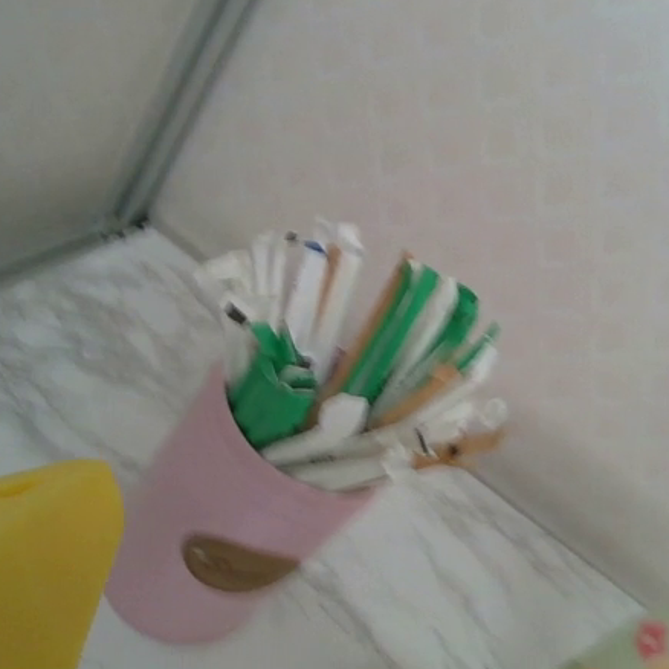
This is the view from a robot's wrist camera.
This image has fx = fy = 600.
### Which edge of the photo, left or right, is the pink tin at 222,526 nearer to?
left

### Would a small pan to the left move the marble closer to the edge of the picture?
no

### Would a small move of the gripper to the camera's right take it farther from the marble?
yes

